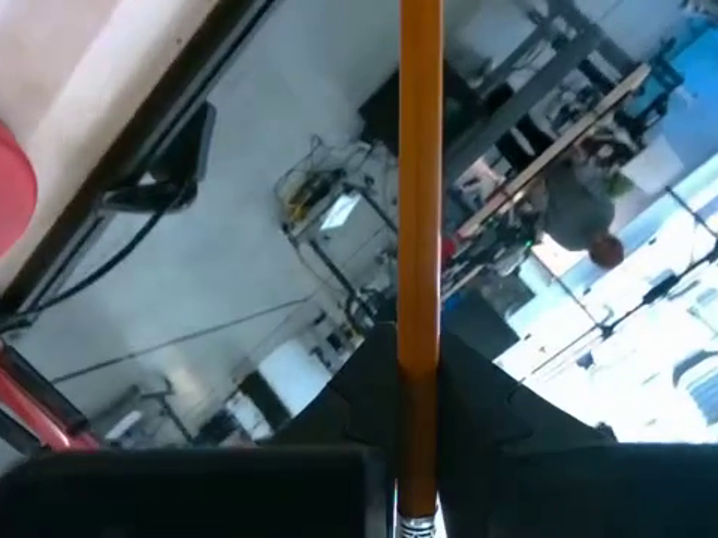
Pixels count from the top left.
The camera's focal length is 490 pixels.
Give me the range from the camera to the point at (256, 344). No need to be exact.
4.0 m
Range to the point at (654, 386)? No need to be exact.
3.1 m
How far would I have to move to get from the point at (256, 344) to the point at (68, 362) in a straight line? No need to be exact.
1.5 m
